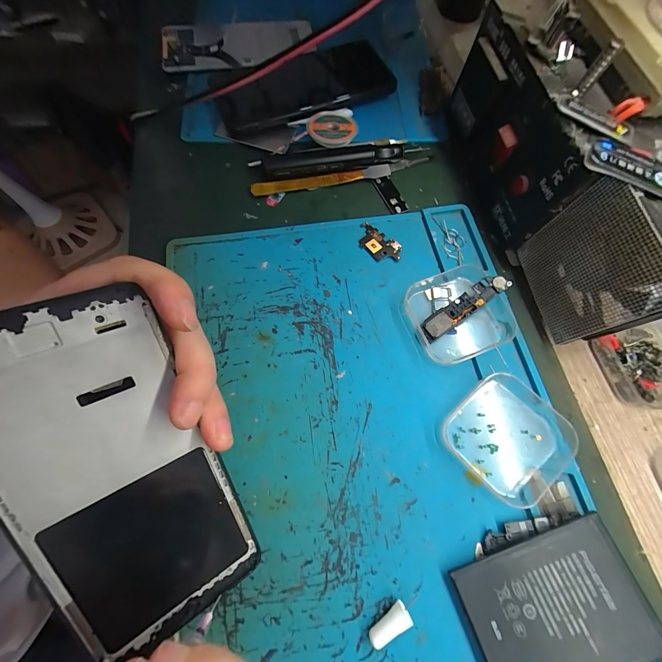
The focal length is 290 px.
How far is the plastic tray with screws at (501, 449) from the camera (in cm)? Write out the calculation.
Edge pixels: (465, 397), (557, 481)
True size ≈ 7.8 cm
Apparent size = √((557 − 465)² + (481 − 397)²) = 125 px
Depth = focal length × true size / apparent size = 290 × 7.8 / 125 = 18.1 cm
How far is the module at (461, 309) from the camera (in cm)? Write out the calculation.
Edge pixels: (424, 334), (505, 278)
True size ≈ 6.9 cm
Apparent size = √((505 − 424)² + (334 − 278)²) = 98 px
Depth = focal length × true size / apparent size = 290 × 6.9 / 98 = 20.4 cm
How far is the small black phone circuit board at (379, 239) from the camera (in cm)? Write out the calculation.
Edge pixels: (363, 236), (400, 259)
True size ≈ 3.5 cm
Apparent size = √((400 − 363)² + (259 − 236)²) = 44 px
Depth = focal length × true size / apparent size = 290 × 3.5 / 44 = 23.1 cm
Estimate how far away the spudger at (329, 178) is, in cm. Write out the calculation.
Edge pixels: (250, 191), (402, 168)
True size ≈ 13.4 cm
Apparent size = √((402 − 250)² + (191 − 168)²) = 154 px
Depth = focal length × true size / apparent size = 290 × 13.4 / 154 = 25.2 cm
